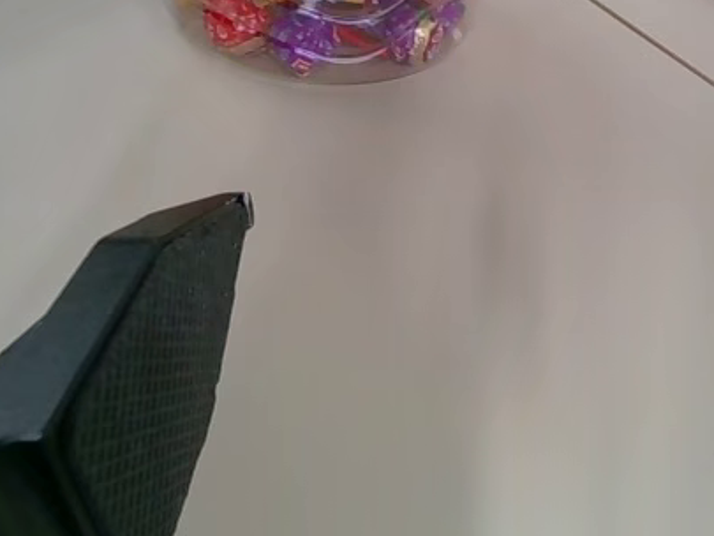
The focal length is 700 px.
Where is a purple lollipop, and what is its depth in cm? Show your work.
Location: (304, 39)
Edges: (280, 14), (325, 58)
Apparent size = √((325 - 280)² + (58 - 14)²) = 63 px
Actual size ≈ 2.2 cm
Depth = focal length × actual size / apparent size = 700 × 2.2 / 63 = 24.4 cm
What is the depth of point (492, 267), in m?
0.21
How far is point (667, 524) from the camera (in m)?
0.16
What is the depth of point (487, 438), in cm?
17.5
